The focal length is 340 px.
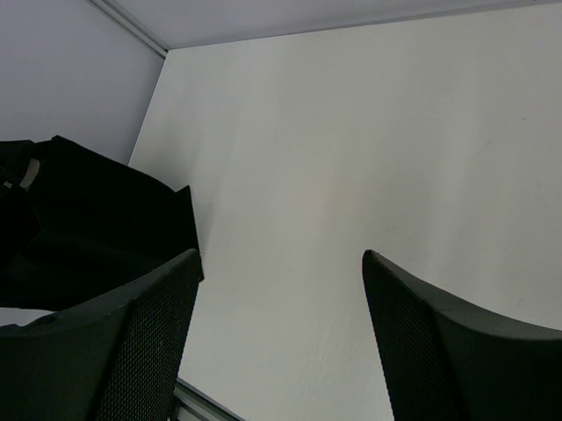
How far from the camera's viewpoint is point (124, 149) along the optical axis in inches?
34.68

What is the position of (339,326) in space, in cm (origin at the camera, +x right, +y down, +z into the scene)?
(8.0, 16.8, 50.5)

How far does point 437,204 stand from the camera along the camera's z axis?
477 millimetres

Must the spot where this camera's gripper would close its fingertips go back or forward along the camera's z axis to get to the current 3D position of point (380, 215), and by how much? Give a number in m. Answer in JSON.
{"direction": "forward", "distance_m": 0.364}

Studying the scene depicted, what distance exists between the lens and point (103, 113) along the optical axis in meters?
0.821

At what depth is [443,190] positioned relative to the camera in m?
0.477

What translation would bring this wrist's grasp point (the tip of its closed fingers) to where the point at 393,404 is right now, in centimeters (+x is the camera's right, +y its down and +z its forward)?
(3.6, 4.5, -4.0)

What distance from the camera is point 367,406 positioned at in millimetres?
460

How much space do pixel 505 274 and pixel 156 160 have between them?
0.730 metres

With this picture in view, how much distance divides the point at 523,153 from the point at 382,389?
14.26 inches

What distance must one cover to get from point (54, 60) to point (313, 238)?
0.666 m

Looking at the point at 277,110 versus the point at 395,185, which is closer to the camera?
the point at 395,185

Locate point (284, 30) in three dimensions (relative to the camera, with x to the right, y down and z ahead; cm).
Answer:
(-0.2, -37.7, 70.4)

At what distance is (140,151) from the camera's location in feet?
2.820

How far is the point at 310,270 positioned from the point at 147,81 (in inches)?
27.28

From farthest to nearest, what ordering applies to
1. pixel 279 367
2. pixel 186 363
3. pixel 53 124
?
pixel 53 124 > pixel 186 363 > pixel 279 367

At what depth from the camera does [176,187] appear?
0.758 m

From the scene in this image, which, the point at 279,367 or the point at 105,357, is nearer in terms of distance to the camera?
the point at 105,357

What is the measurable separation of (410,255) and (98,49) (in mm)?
809

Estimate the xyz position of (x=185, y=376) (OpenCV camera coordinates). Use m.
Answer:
(-0.182, 0.301, 0.625)

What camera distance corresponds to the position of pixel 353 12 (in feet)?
1.983

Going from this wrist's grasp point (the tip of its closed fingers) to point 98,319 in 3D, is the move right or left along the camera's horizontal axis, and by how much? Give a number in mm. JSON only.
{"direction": "left", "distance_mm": 39}

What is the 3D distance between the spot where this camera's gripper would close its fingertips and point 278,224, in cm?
45.1

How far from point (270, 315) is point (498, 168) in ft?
1.306

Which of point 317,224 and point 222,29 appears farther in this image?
point 222,29

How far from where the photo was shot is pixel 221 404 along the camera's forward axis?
0.574 meters

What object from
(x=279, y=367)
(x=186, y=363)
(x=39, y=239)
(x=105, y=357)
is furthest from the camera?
(x=186, y=363)
